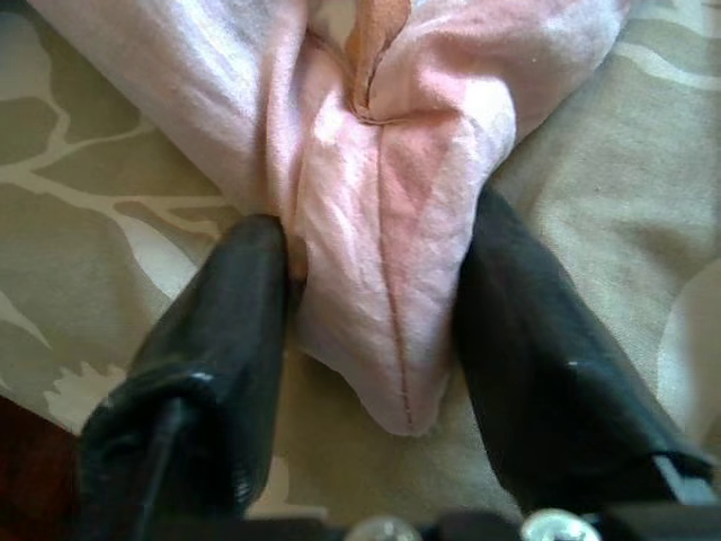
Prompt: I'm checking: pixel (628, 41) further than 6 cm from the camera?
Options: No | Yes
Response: Yes

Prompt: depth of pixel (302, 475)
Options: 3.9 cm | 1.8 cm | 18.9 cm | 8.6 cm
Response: 8.6 cm

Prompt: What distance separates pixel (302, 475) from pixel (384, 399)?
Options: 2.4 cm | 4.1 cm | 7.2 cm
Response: 2.4 cm

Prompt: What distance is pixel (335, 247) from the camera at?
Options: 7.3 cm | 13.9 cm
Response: 7.3 cm

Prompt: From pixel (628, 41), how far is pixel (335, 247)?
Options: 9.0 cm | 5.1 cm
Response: 9.0 cm

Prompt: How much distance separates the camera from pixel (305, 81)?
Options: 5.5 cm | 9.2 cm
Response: 9.2 cm

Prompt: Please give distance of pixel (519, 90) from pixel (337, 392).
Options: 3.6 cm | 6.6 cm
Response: 6.6 cm

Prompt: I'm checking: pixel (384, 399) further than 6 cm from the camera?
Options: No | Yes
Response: Yes

